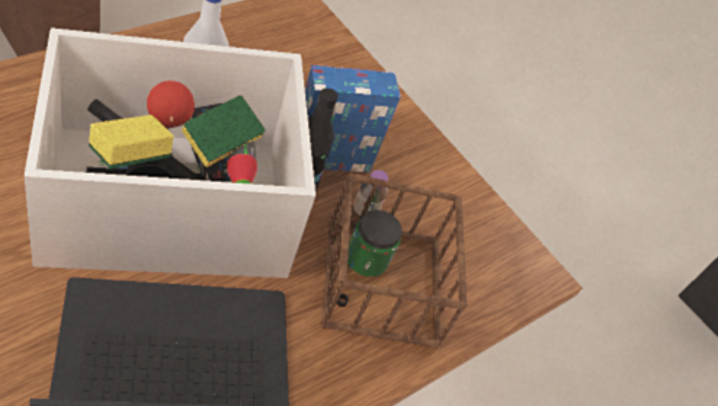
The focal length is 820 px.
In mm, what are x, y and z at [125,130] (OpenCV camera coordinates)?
(-341, -106, 1181)

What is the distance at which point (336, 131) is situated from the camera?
143.5 centimetres

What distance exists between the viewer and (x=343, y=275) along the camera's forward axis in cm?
121.3

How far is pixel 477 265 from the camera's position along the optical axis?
1.465 metres

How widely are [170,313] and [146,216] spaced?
0.540 ft

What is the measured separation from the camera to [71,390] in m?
1.127

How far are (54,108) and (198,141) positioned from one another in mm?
247

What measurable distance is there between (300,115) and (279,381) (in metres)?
0.406

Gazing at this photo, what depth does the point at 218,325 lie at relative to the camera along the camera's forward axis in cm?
124.8

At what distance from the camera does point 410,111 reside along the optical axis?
1670 millimetres

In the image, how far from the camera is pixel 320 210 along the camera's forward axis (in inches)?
57.17

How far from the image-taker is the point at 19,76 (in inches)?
57.75

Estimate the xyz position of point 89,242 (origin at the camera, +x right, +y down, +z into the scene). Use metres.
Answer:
(-0.403, 0.059, 1.207)

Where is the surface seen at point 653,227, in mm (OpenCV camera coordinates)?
(977, 81, 2783)

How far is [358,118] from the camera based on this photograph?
55.72 inches
